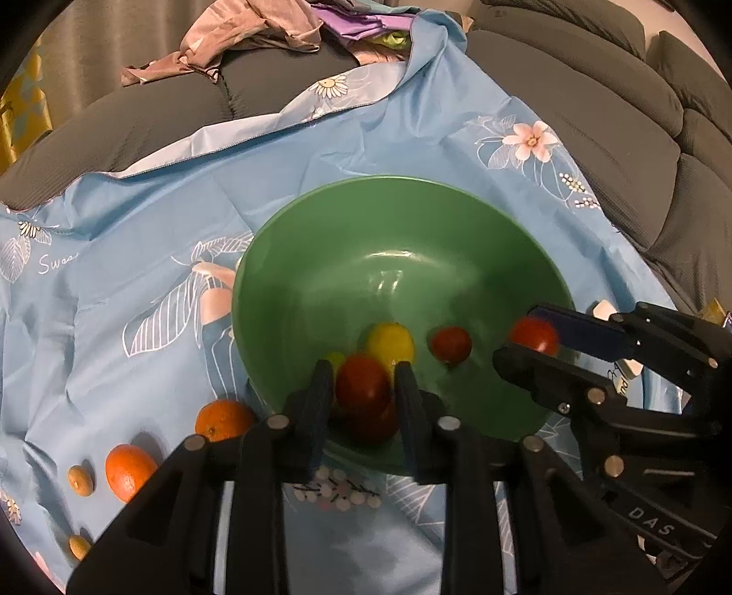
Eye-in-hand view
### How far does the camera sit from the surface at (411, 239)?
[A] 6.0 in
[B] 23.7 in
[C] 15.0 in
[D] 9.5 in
D

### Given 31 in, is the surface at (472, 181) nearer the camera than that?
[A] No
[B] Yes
B

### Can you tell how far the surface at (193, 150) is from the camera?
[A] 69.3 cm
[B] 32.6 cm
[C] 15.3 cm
B

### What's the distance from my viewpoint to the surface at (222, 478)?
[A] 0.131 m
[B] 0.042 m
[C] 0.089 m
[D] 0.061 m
D

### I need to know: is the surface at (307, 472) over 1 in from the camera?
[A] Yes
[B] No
A

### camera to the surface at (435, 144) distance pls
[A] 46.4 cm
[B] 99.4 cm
A

